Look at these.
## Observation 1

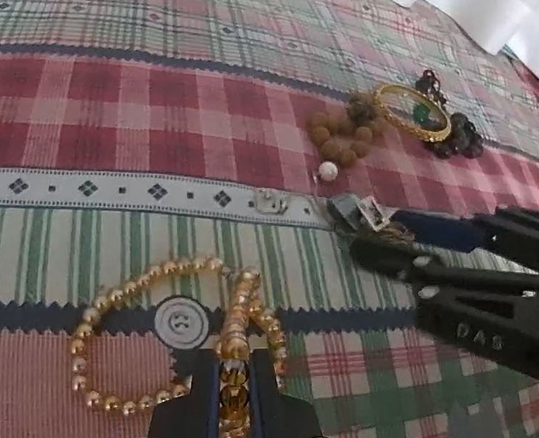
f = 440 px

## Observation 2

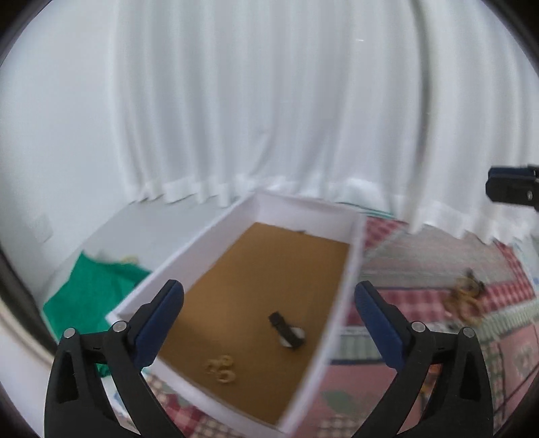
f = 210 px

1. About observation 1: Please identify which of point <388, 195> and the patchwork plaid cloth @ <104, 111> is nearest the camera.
Between point <388, 195> and the patchwork plaid cloth @ <104, 111>, the one that comes first in depth is the patchwork plaid cloth @ <104, 111>.
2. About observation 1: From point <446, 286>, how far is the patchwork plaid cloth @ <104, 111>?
The straight-line distance between point <446, 286> and the patchwork plaid cloth @ <104, 111> is 18.6 centimeters.
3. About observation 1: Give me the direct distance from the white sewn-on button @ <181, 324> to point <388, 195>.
Taking depth into account, the white sewn-on button @ <181, 324> and point <388, 195> are 15.8 centimeters apart.
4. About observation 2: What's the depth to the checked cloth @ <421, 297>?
The range from the camera to the checked cloth @ <421, 297> is 33.3 centimeters.
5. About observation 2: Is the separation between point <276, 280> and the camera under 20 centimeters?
no
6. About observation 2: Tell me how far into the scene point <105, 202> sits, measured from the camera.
Relative to the camera, point <105, 202> sits at a depth of 68.6 centimeters.
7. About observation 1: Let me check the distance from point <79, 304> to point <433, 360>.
Between point <79, 304> and point <433, 360>, the distance is 17.9 centimeters.
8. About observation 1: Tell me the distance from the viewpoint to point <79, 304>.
Point <79, 304> sits 16.3 centimeters from the camera.
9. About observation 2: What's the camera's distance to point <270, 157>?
Point <270, 157> is at a depth of 61.3 centimeters.
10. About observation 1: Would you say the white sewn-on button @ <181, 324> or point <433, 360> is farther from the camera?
Comparing how far the white sewn-on button @ <181, 324> and point <433, 360> are from the camera, the farther is point <433, 360>.
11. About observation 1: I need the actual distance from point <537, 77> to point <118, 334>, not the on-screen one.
Point <537, 77> and point <118, 334> sit about 68.4 centimeters from each other.
